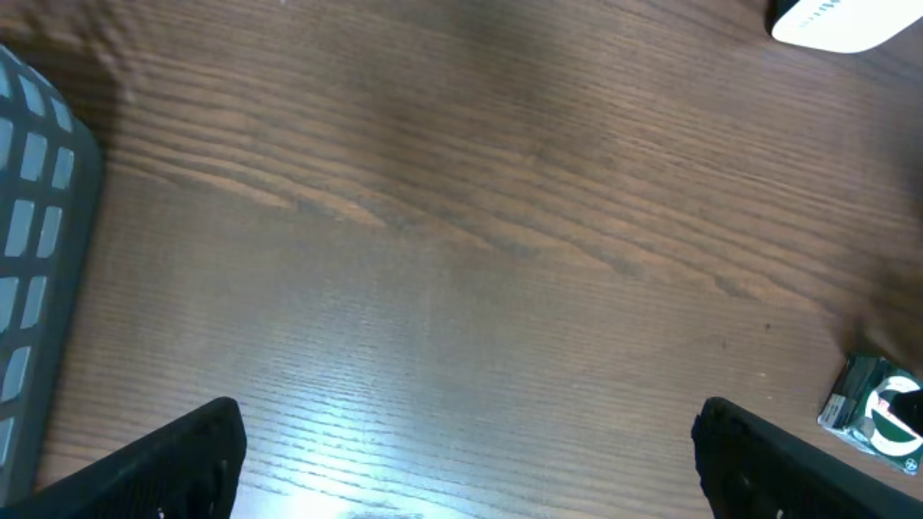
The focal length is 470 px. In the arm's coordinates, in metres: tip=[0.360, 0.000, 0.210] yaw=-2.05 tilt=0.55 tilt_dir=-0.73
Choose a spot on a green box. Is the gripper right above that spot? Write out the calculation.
Green box: at (857, 417)
Going straight down, the gripper lands at: (411, 335)
Offset right in the picture ≈ 0.316 m
Offset up in the picture ≈ -0.057 m
Picture right, in the arm's axes = (cos(yaw), sin(yaw)) = (cos(-2.05), sin(-2.05)) = (-0.461, -0.887)
Picture up, in the arm's axes = (-sin(yaw), cos(yaw)) = (0.887, -0.461)
Move = offset right * picture right + offset up * picture up = 0.316 * (-0.461, -0.887) + (-0.057) * (0.887, -0.461) = (-0.196, -0.254) m
Target = tip + move = (0.360, 0.000) + (-0.196, -0.254) = (0.164, -0.254) m
Length of the move = sqrt((-0.196)^2 + (-0.254)^2) = 0.321 m
Lined up (within 0.02 m)? 0.321 >= 0.02, so no
